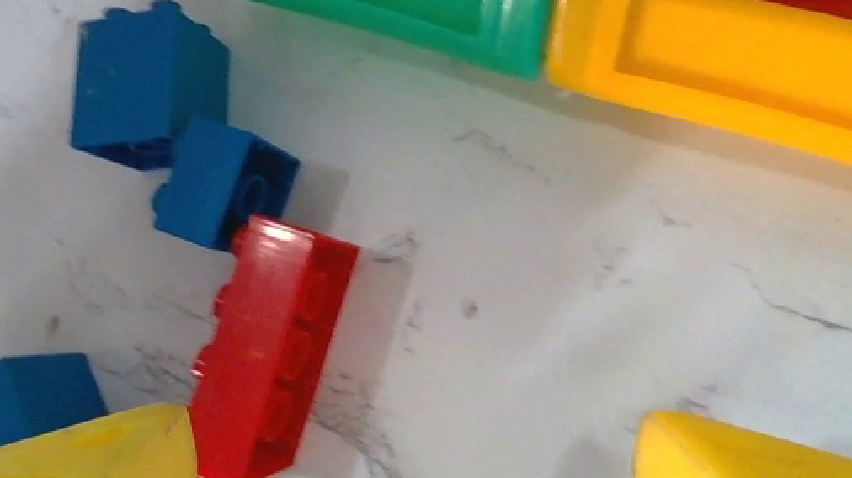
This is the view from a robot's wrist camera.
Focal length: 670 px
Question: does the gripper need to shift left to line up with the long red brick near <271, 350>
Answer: yes

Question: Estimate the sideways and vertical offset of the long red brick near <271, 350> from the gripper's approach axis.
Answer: 1.3 in left; 1.2 in down

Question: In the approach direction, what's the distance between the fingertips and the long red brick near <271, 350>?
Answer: 2.2 in

